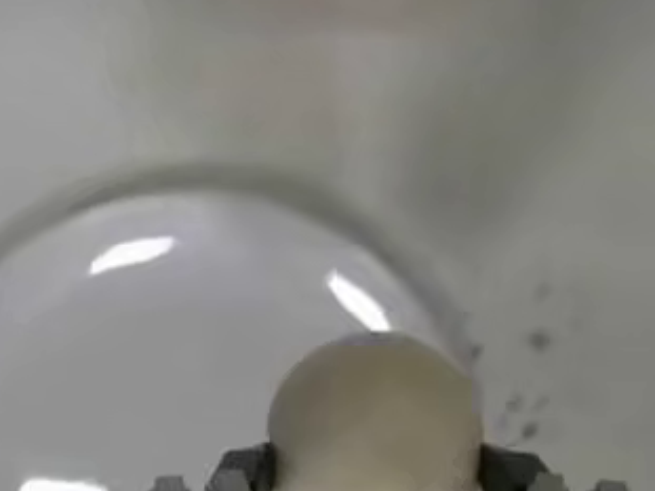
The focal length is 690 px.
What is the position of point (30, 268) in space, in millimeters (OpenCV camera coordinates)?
(-150, 12, 351)

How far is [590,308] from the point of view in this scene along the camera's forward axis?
0.402 m

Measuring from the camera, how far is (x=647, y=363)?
0.403 metres

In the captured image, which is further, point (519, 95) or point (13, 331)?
point (519, 95)

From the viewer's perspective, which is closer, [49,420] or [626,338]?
[49,420]

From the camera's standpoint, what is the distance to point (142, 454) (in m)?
0.355

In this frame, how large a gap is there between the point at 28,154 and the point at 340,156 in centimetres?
16.6

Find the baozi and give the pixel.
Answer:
[375, 424]

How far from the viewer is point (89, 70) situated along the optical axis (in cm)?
37.9

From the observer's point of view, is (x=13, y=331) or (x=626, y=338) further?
(x=626, y=338)

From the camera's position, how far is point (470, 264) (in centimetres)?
39.4

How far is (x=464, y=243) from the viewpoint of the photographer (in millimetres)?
395

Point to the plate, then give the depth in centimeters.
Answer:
(43,414), 35.0 centimeters

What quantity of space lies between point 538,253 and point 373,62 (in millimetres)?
145

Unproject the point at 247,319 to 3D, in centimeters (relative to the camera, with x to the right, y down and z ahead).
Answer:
(-4.3, 4.0, 37.1)

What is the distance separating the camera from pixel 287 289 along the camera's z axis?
1.228 feet

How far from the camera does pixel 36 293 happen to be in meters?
0.352

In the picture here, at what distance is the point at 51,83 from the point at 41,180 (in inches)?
2.05

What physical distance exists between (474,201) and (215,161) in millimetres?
148
